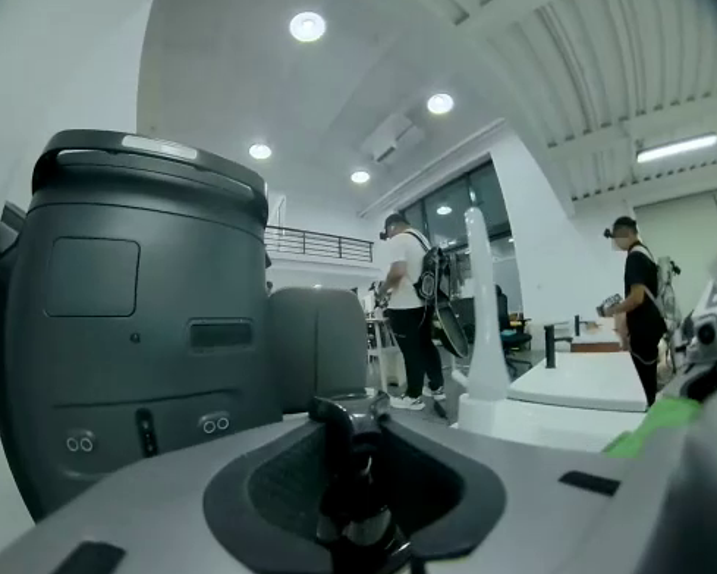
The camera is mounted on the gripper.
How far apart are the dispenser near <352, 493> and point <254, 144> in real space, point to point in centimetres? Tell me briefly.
Best guess: 580 cm.
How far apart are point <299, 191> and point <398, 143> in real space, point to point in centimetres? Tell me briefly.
Best guess: 304 cm.
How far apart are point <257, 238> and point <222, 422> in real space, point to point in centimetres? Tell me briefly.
Best guess: 39 cm.
